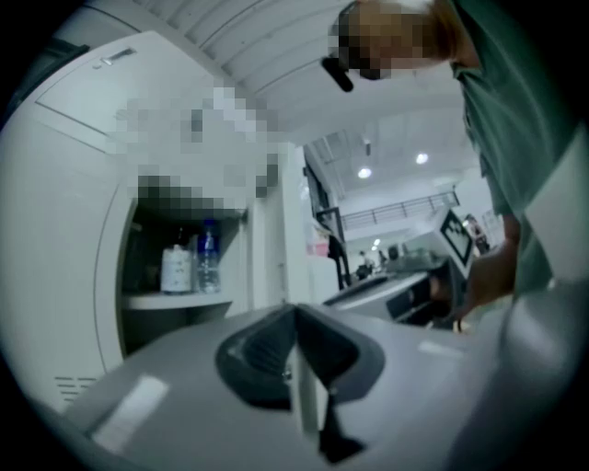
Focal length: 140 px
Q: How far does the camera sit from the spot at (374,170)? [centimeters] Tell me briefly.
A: The distance from the camera to the spot at (374,170) is 506.4 cm.
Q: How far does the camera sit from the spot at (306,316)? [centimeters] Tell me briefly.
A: The distance from the camera to the spot at (306,316) is 9.6 cm.
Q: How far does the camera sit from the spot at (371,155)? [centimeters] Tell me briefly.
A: The distance from the camera to the spot at (371,155) is 431.4 cm.
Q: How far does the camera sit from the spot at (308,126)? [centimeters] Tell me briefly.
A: The distance from the camera to the spot at (308,126) is 122.0 cm.
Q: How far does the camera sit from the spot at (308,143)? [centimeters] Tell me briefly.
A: The distance from the camera to the spot at (308,143) is 359.5 cm.
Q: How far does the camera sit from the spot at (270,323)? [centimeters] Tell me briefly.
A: The distance from the camera to the spot at (270,323) is 7.3 cm.
